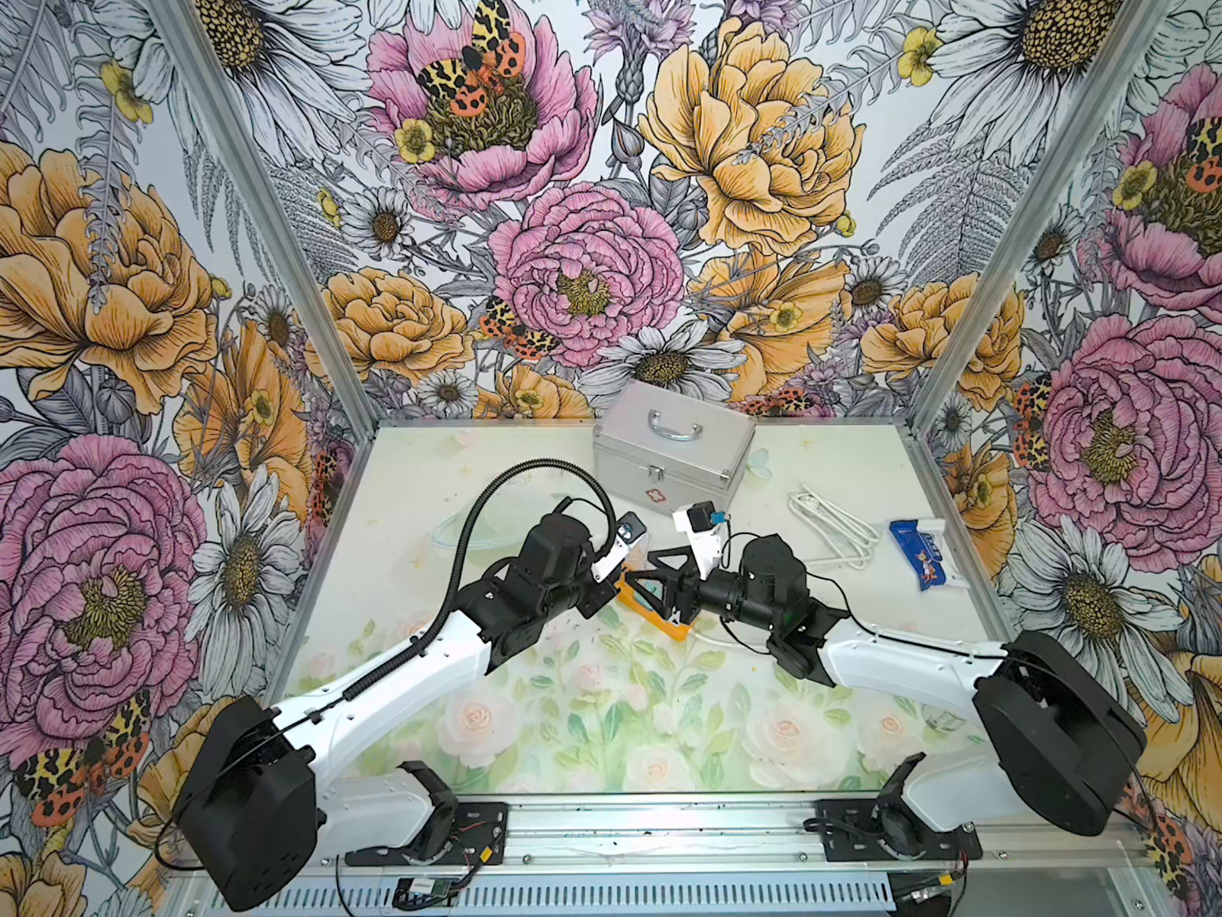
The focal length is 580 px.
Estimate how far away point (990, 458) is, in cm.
104.9
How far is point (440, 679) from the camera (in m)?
0.519
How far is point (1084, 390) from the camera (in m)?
0.835
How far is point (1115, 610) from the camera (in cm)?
79.0
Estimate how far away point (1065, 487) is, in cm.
87.4
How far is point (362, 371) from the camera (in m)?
1.177
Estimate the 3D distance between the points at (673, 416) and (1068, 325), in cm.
61.1
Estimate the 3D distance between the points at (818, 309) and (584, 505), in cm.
65.9
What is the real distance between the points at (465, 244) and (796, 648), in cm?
80.5
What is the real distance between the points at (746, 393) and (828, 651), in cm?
71.6
